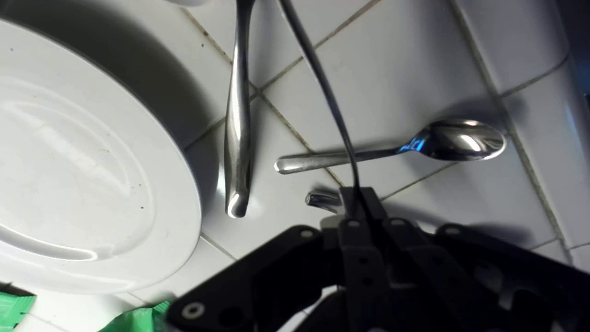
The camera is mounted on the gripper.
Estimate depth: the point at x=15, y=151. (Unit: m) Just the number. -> 0.209
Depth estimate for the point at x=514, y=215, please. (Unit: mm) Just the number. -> 235
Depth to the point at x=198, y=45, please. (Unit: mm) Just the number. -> 175
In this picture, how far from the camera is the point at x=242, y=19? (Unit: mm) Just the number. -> 157
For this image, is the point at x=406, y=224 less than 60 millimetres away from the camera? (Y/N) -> N
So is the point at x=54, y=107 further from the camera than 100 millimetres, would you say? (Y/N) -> Y
